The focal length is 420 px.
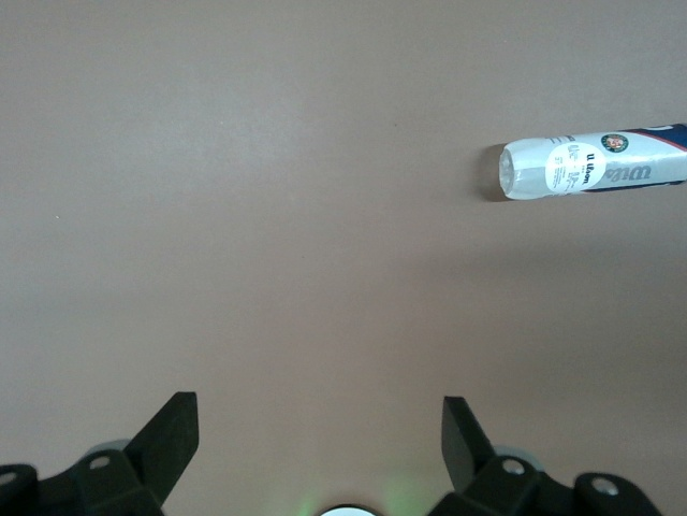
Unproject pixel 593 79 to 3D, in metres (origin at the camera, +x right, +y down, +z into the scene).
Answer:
(0.317, -0.236, 0.530)

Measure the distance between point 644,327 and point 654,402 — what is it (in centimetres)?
12.8

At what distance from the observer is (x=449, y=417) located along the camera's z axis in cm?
14.2

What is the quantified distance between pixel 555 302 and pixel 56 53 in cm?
77.2

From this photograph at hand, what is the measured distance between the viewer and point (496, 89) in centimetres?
53.8

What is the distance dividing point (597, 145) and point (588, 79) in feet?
0.356

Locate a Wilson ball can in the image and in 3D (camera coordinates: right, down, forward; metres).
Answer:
[593, 165], at (0.290, -0.115, 0.487)

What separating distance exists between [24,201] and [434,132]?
1.955 feet

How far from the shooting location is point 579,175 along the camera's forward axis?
0.491 meters

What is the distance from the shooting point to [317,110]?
554mm

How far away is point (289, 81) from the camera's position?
0.547 metres

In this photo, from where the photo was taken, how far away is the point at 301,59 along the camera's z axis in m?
0.539

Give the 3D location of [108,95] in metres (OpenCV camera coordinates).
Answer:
(-0.323, -0.227, 0.561)

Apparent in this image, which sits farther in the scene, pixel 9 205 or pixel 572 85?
pixel 9 205

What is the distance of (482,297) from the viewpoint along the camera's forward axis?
60.7cm

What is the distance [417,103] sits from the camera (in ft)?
1.794

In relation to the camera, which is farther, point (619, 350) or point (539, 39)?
point (619, 350)
